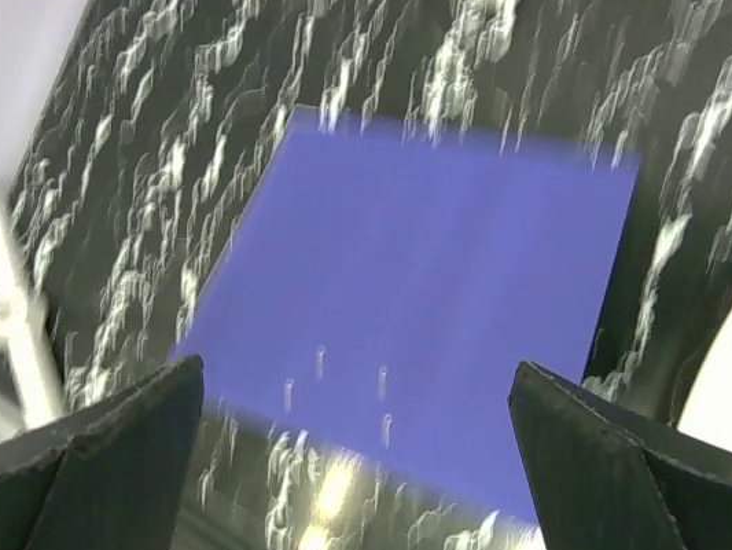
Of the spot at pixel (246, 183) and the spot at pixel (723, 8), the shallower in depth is the spot at pixel (723, 8).
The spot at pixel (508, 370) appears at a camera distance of 36.7 centimetres.
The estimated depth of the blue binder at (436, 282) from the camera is 40.5 centimetres.
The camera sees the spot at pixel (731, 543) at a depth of 6.0 centimetres.
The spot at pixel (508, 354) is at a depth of 37.1 centimetres.
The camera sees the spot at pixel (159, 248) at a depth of 57.4 centimetres.
